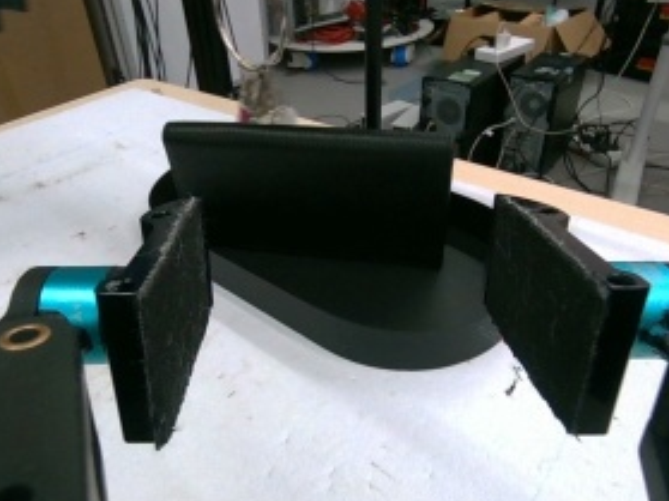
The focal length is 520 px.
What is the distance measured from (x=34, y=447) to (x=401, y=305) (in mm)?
286

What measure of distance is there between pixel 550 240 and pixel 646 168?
197.3 cm

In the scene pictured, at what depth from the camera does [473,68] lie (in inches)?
64.96

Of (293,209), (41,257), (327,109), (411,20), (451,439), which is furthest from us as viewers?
(411,20)

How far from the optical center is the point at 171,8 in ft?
5.267

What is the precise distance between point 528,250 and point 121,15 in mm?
2218

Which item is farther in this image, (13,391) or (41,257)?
(41,257)

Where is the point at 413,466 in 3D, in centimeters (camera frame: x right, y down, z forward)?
(3.6, 9.9, 23.8)

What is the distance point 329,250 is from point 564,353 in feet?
0.939

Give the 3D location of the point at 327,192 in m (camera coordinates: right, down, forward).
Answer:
(-0.005, -0.037, 0.336)

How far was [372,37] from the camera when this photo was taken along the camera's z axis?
0.346m

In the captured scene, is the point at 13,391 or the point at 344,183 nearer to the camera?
the point at 13,391

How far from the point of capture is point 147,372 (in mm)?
76

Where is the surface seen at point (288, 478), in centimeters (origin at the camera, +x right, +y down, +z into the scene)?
(-2.1, 10.4, 23.4)

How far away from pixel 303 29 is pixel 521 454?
3.033 meters

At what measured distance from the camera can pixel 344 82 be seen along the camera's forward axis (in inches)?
108.46

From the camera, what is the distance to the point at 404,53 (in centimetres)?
295.9

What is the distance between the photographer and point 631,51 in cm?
234.8

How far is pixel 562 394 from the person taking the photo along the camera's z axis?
8.2cm

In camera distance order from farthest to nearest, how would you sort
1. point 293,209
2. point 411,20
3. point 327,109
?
point 411,20, point 327,109, point 293,209

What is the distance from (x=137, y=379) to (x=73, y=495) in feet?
0.100

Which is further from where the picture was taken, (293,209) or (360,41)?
(360,41)

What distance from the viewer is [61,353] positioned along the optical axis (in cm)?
6.5
